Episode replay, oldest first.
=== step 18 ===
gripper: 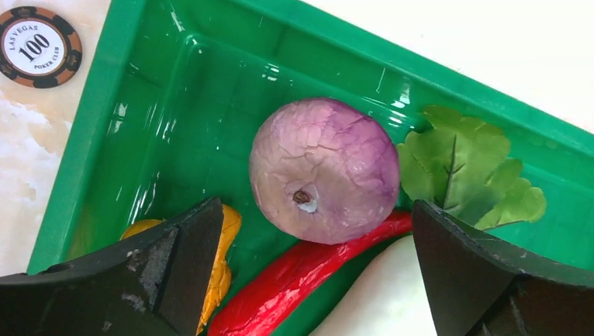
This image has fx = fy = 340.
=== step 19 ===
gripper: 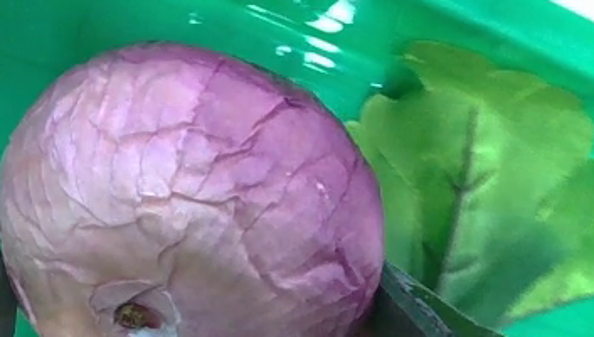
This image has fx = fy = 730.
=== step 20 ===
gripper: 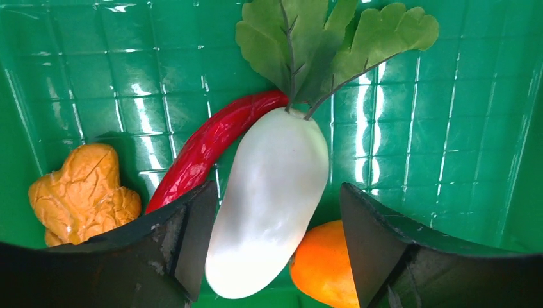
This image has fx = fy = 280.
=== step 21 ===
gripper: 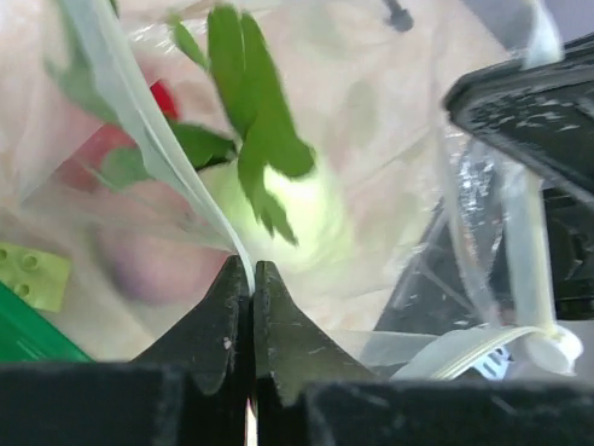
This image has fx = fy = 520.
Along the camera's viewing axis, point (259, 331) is 93 mm out.
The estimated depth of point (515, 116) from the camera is 164 mm.
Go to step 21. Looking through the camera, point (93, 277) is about 318 mm away.
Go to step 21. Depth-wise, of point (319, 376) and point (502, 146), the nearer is point (319, 376).
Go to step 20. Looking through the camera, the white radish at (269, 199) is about 143 mm away.
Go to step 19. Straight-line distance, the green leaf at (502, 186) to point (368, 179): 79 mm.
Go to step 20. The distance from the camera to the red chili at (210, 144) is 161 mm.
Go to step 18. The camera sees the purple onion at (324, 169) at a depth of 137 mm.
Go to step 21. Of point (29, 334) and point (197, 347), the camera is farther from point (29, 334).
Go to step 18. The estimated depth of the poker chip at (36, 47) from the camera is 175 mm.
